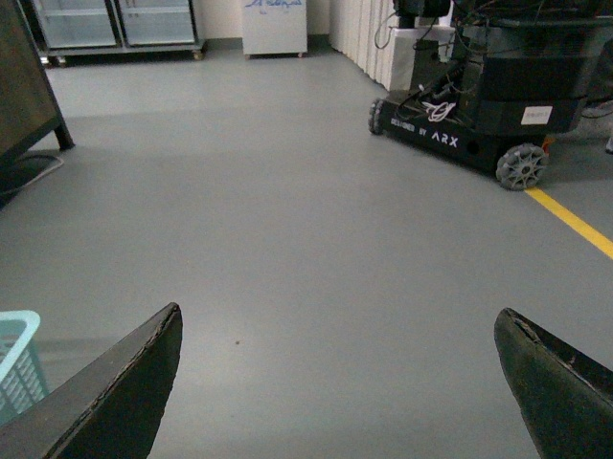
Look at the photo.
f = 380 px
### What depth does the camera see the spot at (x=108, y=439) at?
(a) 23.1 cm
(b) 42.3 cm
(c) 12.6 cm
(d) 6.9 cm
d

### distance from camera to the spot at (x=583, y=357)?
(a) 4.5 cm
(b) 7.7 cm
b

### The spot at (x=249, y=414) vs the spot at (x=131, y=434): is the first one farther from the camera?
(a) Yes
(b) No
a

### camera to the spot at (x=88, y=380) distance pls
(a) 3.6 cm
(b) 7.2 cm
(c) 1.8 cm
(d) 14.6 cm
b

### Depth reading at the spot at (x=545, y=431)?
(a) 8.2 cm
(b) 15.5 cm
a

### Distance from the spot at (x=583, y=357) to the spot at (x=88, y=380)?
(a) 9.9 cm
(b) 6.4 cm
a

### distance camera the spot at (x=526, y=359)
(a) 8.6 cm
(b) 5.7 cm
a

